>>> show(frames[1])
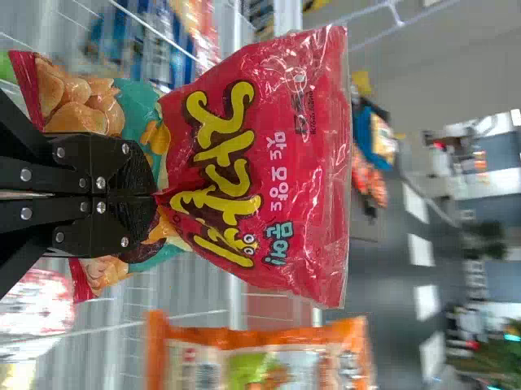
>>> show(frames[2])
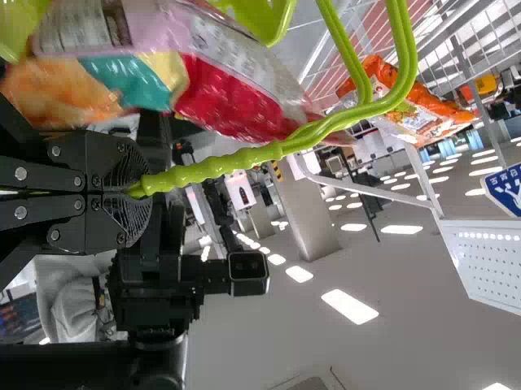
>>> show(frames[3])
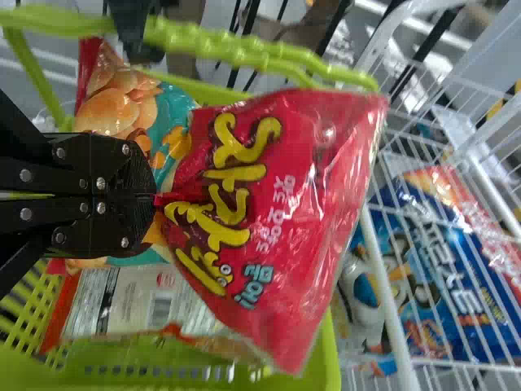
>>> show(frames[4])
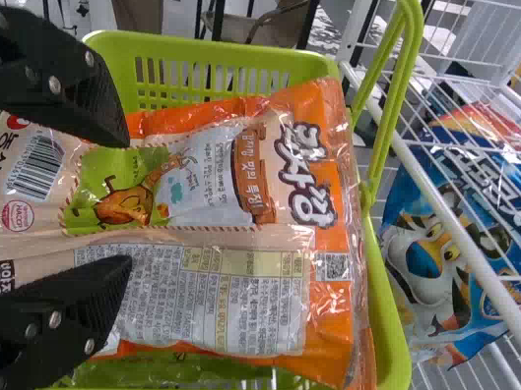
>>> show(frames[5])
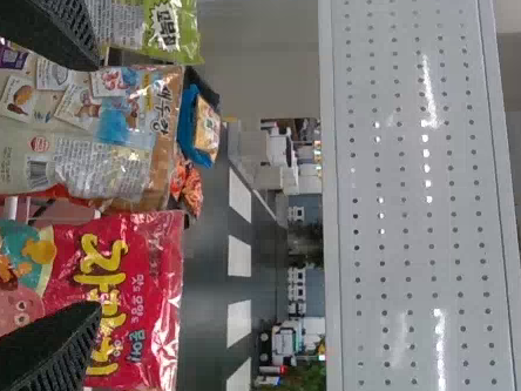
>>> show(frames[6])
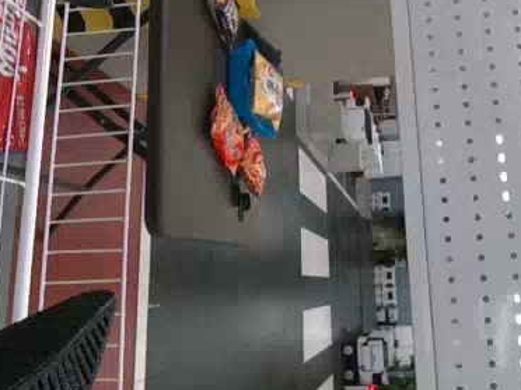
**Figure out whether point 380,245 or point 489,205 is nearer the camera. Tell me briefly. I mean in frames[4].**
Looks like point 489,205.

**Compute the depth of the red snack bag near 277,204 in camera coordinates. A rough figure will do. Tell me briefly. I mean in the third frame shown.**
That's 164 mm.

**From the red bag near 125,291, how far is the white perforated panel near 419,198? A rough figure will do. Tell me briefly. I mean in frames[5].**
Around 296 mm, point to point.

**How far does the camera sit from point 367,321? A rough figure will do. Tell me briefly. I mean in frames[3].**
About 463 mm from the camera.

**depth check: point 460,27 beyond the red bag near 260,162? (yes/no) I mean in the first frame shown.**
yes

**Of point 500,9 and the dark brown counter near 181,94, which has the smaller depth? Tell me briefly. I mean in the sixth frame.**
Point 500,9, it seems.

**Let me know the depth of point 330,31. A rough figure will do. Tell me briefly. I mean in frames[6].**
I'd say 1971 mm.

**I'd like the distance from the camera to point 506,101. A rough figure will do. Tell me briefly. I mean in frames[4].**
527 mm, roughly.

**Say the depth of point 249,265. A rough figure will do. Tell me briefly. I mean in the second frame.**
It's roughly 373 mm from the lens.

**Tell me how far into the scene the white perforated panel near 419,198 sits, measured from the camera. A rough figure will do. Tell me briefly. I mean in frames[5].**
Roughly 455 mm.

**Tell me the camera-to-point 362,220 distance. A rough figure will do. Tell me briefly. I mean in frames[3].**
341 mm, roughly.

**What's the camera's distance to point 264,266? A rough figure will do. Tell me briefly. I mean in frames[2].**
About 373 mm from the camera.

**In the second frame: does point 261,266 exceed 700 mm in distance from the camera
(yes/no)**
no

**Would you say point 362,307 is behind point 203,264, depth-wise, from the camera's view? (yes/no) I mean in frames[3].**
yes

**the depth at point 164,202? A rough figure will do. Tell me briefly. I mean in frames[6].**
1257 mm.

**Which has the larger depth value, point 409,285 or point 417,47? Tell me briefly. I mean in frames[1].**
Probably point 409,285.

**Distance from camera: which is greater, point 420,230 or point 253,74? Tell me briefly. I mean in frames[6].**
Point 253,74, it's more distant.

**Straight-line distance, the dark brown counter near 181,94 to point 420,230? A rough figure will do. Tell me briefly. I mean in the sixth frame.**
They're about 1007 mm apart.

